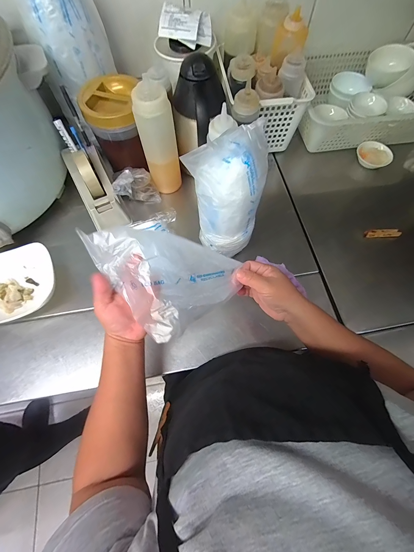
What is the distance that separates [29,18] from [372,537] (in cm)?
80.2

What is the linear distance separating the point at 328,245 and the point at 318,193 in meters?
0.19

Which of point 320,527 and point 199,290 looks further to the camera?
point 199,290

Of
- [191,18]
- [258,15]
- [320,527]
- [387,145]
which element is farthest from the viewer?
[387,145]

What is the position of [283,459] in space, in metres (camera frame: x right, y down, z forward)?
(0.054, 0.130, 0.171)

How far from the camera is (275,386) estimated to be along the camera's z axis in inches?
8.93

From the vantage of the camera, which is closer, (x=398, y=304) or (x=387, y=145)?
(x=387, y=145)

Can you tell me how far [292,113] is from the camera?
0.55m

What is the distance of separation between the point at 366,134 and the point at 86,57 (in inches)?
26.25

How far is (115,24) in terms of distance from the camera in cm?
55.2

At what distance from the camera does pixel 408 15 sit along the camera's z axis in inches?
26.61

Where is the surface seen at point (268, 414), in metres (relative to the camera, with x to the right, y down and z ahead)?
(0.051, 0.114, 0.197)

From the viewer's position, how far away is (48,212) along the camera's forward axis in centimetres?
58.4

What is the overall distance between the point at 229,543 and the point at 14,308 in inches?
20.38

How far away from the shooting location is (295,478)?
0.536ft

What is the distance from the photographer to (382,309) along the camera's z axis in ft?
2.64

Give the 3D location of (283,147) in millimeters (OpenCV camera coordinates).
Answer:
(204, -342, 641)

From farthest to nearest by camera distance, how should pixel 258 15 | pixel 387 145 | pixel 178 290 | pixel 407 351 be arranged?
pixel 407 351, pixel 387 145, pixel 258 15, pixel 178 290

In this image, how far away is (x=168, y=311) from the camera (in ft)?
0.97

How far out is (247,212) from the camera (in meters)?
0.36

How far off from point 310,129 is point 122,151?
46.0 centimetres

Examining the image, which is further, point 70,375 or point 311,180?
point 311,180

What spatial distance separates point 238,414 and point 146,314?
0.16 m
